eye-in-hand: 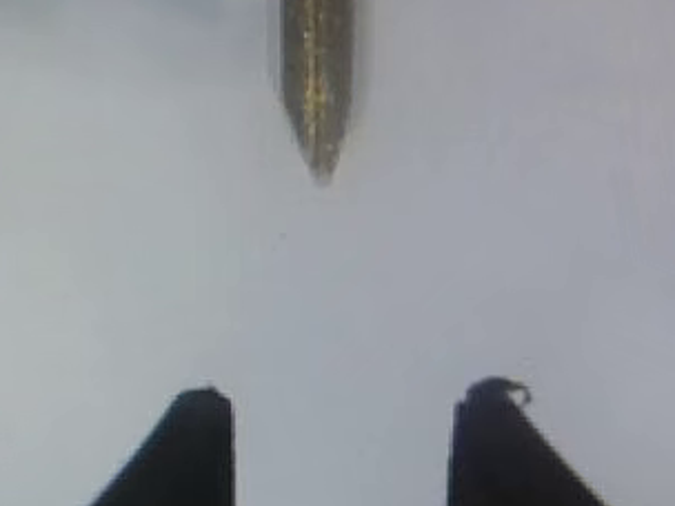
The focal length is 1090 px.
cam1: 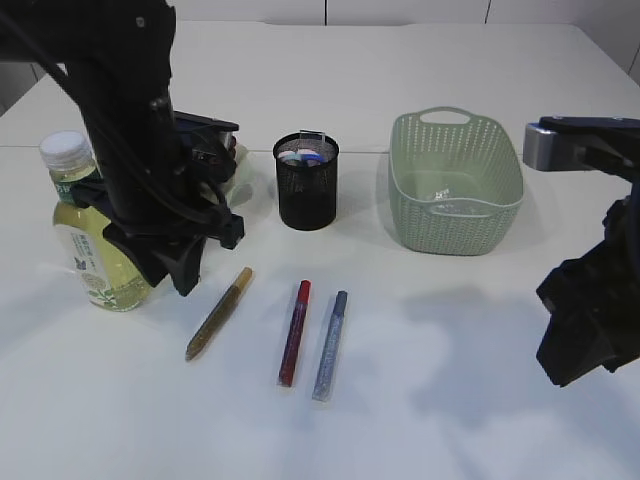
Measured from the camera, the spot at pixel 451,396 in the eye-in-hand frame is 10.0 inches away.
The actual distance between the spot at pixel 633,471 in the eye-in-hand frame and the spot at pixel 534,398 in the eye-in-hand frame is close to 1.3 inches.
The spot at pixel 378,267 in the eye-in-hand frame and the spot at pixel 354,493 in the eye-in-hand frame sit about 2.4 inches from each other.
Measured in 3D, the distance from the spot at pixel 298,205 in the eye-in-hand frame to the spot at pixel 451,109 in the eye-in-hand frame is 1.5 inches.
